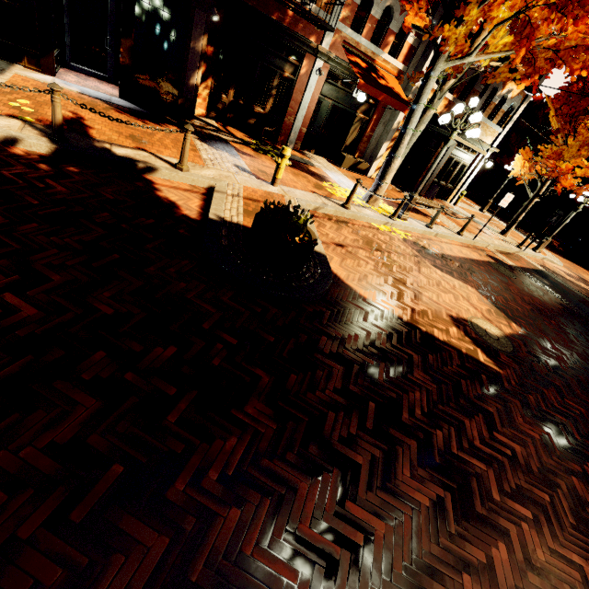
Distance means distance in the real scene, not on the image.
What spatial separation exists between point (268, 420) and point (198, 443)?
2.12 ft

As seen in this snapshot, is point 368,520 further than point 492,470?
No

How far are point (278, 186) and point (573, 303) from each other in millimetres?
11569

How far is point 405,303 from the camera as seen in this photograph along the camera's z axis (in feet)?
18.4

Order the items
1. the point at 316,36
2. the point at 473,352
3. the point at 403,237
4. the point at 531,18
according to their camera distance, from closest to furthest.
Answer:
the point at 473,352
the point at 531,18
the point at 403,237
the point at 316,36

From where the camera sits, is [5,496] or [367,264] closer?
[5,496]

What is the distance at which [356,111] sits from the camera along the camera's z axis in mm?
12625

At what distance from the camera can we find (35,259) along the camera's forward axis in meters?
3.12

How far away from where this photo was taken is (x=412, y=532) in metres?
2.45

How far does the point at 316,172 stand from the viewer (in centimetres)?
1065

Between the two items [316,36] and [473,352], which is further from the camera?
[316,36]

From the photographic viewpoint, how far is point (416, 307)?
18.5ft

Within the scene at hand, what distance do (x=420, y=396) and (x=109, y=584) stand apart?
340cm

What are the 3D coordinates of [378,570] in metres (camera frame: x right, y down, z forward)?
(0.61, 2.01, 2.15)

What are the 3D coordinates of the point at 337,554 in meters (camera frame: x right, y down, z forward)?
(0.31, 1.88, 2.12)

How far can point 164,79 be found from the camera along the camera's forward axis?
27.9ft

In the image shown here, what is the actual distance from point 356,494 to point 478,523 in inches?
49.9

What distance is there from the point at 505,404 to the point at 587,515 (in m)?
1.36

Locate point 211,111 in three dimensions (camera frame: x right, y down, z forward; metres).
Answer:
(-2.99, -6.56, 10.58)

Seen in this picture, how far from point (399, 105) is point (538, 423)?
36.3ft

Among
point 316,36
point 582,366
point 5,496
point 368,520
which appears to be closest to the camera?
point 5,496

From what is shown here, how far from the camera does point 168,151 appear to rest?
666 cm

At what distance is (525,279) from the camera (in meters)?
10.8
